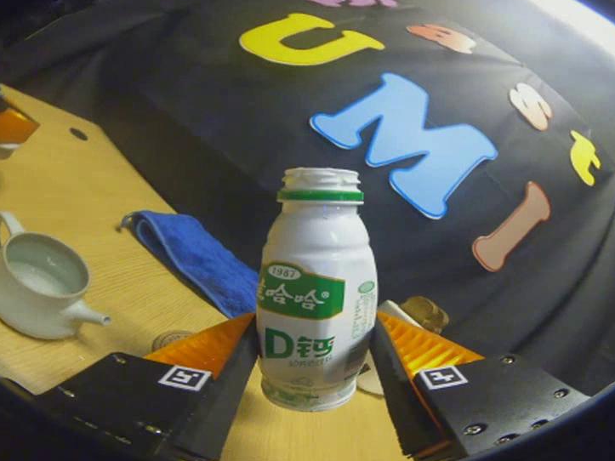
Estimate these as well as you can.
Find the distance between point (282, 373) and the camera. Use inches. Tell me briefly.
Around 4.4 inches.
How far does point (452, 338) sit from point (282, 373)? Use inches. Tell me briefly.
Straight line: 25.1 inches.
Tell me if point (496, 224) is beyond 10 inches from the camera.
yep
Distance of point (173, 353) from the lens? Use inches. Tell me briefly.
Estimated at 3.4 inches.
